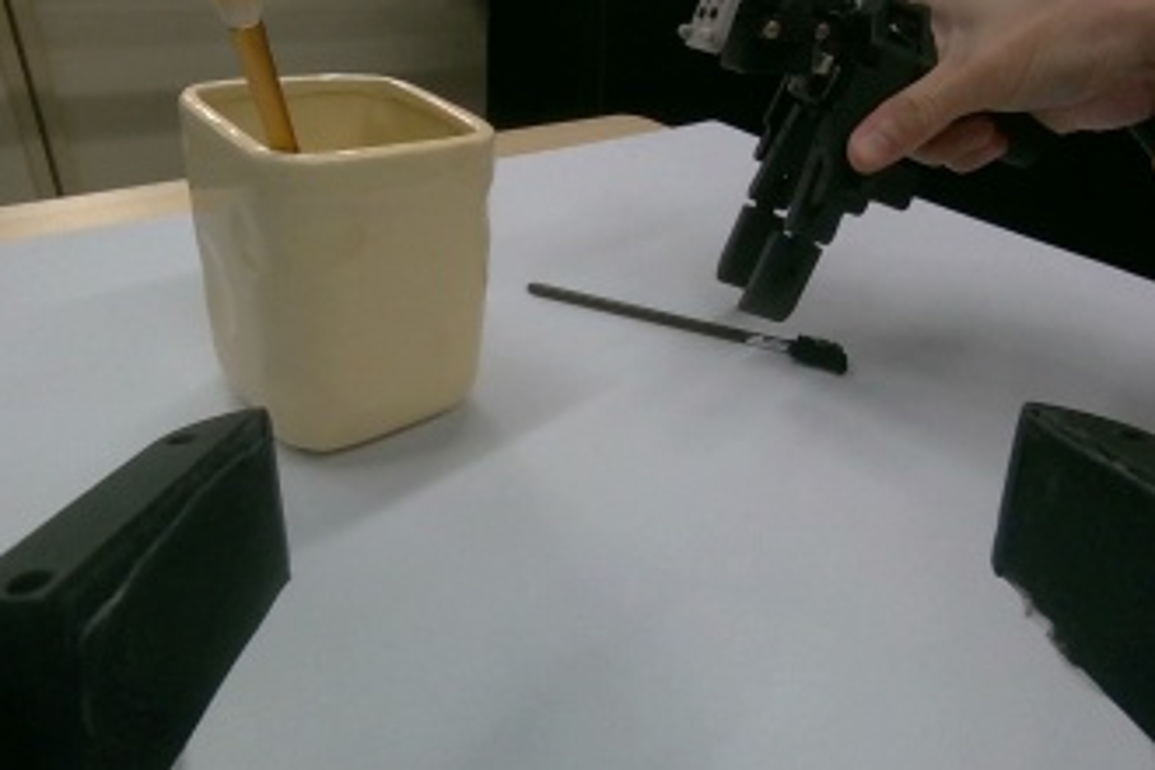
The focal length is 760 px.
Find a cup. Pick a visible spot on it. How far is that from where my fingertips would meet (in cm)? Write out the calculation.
Where the fingertips would meet: at (629, 434), depth ≈ 11.4 cm
Cup: at (341, 264), depth ≈ 22.4 cm
Ahead = object depth - fingertip depth = 22.4 - 11.4 = 11.0 cm
Right of the fingertips ≈ -7.6 cm
Down from the fingertips ≈ -4.3 cm
Straight-line distance = sqrt(ahead^2 + right^2 + down^2) = sqrt(11.0^2 + (-7.6)^2 + (-4.3)^2) = 14.0 cm
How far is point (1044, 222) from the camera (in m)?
0.96
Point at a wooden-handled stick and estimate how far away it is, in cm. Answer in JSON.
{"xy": [250, 54], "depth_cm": 18.6}
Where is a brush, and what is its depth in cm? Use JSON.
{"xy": [645, 316], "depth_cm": 38.0}
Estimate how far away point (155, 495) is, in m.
0.07
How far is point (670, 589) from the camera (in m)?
0.24
